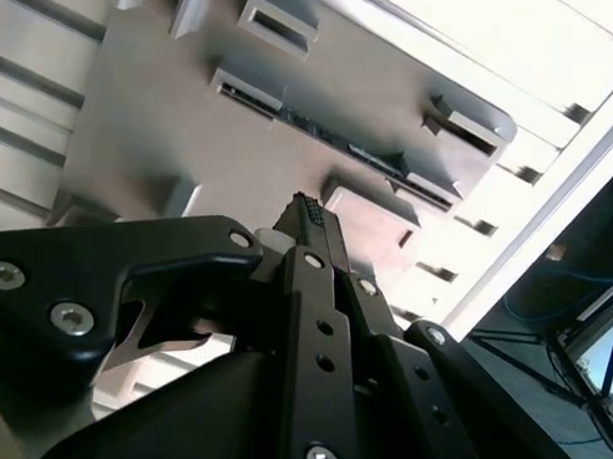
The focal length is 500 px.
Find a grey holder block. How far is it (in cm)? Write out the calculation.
Pixel: (263, 19)
Endpoints: (244, 9), (308, 43)
Size in the image = √((308 - 244)² + (43 - 9)²) = 72 px
Physical size ≈ 3.3 cm
Depth = focal length × physical size / size in the image = 500 × 3.3 / 72 = 22.9 cm
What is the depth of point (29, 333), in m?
0.07
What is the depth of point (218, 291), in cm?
11.2
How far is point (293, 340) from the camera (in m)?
0.09
